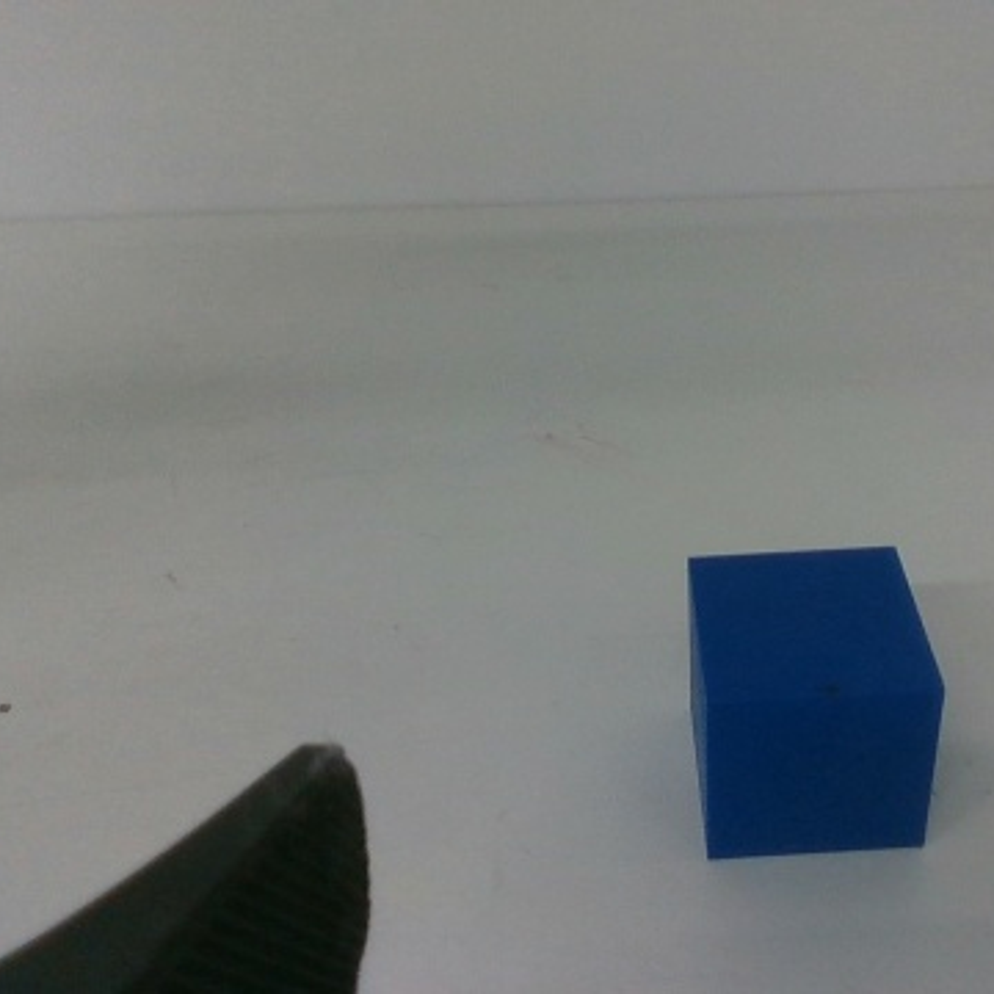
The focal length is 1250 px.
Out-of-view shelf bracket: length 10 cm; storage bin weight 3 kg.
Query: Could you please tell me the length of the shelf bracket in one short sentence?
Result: The shelf bracket is 10 cm long.
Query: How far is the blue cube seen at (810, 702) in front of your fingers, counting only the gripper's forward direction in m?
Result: roughly 0.129 m
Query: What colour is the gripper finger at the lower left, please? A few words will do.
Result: Very dark, nearly black.
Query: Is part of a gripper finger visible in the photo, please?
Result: Yes, at the lower left.
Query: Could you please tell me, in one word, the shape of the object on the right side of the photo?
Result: Cube
